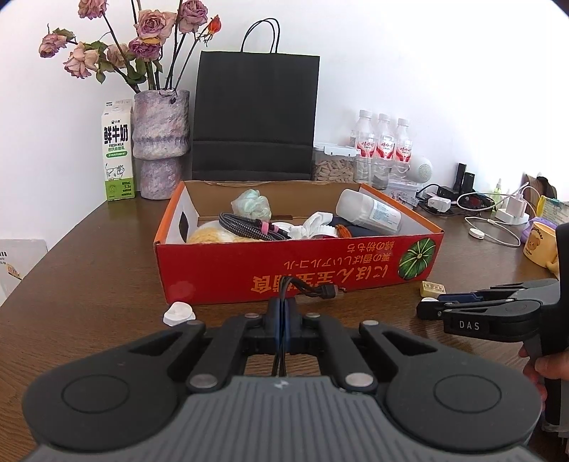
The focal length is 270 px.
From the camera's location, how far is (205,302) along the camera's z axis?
0.252 meters

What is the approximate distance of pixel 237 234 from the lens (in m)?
0.290

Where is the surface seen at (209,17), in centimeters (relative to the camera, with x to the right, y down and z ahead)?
(-18.0, -54.5, 46.9)

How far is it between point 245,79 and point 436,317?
53.1 centimetres

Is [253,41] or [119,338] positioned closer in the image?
[119,338]

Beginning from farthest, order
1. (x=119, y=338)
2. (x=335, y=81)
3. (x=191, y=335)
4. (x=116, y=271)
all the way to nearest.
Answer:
1. (x=335, y=81)
2. (x=116, y=271)
3. (x=119, y=338)
4. (x=191, y=335)

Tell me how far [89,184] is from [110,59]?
1.163 ft

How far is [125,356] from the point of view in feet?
0.203

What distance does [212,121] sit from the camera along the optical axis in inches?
19.62

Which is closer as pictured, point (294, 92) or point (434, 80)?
point (294, 92)

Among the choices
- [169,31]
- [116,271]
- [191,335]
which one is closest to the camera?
[191,335]

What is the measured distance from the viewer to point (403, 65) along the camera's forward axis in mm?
586

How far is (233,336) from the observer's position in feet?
0.274

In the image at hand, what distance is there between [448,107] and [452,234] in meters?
0.473

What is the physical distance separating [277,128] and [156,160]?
0.269 m

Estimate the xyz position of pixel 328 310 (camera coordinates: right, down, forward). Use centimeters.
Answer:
(4.7, 7.4, 26.2)

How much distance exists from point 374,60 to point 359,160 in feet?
1.033

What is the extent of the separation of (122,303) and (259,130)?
0.425 meters

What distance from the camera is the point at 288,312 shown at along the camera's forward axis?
11.4 centimetres

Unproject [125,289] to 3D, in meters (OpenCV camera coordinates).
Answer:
(-0.180, 0.059, 0.262)

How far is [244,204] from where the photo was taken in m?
0.399

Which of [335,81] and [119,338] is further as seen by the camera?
[335,81]

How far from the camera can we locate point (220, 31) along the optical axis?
49.1 cm
